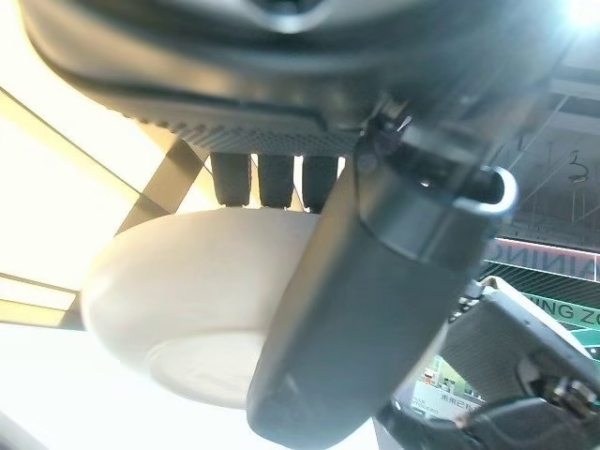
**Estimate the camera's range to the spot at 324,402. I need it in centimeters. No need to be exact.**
8 centimeters

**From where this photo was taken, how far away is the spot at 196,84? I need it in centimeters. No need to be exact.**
5 centimeters

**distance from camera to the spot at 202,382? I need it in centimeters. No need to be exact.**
11 centimeters

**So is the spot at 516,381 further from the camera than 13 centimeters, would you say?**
yes

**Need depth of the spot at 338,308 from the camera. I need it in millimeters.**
63 millimeters

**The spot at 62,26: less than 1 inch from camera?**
no

